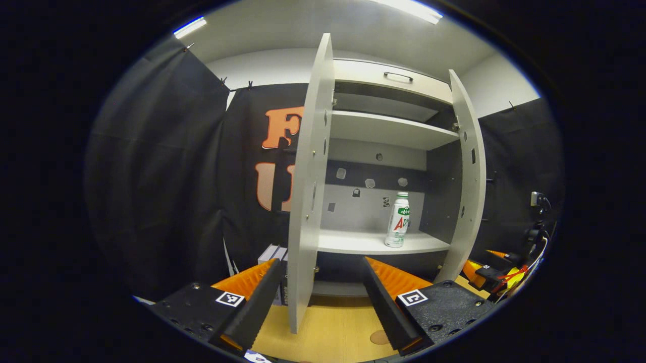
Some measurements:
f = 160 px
> Tell me the depth offset from the surface at [348, 290] to the surface at [288, 110]. In cm, please. Round it.
It's 50 centimeters deeper.
> Which of the surface at [381, 219] or the surface at [341, 65] is the shorter distance from the camera?
It's the surface at [341, 65].
> Estimate the true distance between the surface at [288, 110] and the surface at [270, 189]. In cm, please. Round it.
Roughly 60 centimeters in a straight line.
